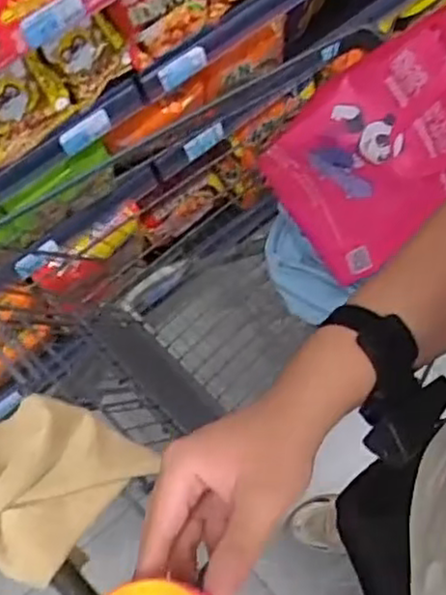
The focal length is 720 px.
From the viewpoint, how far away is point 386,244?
1.043 meters

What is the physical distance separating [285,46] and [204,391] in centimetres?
62.6

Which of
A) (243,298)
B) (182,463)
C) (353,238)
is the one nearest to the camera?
(182,463)

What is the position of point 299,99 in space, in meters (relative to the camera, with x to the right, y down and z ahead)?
(0.147, -0.378, 1.377)

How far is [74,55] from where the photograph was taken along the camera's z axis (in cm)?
104.3

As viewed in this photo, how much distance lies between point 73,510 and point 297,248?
0.636 metres

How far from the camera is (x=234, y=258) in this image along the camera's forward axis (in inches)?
53.57

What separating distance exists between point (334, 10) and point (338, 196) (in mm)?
425

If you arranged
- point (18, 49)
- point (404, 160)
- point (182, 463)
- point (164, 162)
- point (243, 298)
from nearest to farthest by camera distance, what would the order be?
1. point (182, 463)
2. point (18, 49)
3. point (404, 160)
4. point (164, 162)
5. point (243, 298)

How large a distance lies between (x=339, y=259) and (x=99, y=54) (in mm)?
466

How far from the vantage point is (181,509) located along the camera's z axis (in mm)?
405

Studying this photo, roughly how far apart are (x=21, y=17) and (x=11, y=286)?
50.7 centimetres

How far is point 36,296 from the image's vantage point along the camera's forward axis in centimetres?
124.3

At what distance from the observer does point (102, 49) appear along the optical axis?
1.044 metres

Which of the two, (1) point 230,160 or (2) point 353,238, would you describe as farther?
(1) point 230,160

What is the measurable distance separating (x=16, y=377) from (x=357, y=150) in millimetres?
782

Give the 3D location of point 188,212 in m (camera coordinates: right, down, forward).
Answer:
(-0.073, -0.183, 1.547)

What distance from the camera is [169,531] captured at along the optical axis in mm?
402

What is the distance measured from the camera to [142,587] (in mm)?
372

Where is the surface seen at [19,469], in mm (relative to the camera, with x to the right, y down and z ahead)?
(-193, 164, 685)

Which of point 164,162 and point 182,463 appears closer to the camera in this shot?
point 182,463

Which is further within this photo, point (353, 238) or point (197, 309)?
point (197, 309)

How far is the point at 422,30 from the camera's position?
91.0cm
